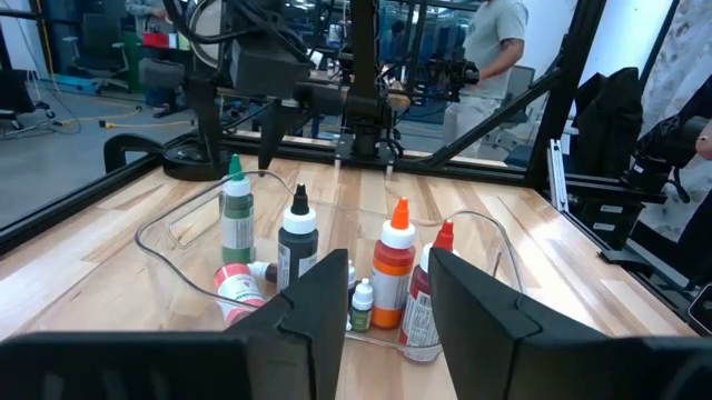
**Question:** Sideways, where's the red cap located at (446, 238) compared to the fingertips? Tell me briefly.
**Answer:** Close to 5.5 centimeters to the right.

**Question:** From the fingertips, how far forward (along the gripper axis) is the red cap located at (446, 238)? Tell me briefly.
**Answer:** 14.9 centimeters in the pointing direction.

**Question:** In the photo, does the green bottle located at (236, 196) appear to the left of the hand?
**Answer:** yep

**Question:** how far do the fingers have to go forward to get to the green bottle located at (236, 196)
Tell me briefly.
**Answer:** Something like 24.5 centimeters.

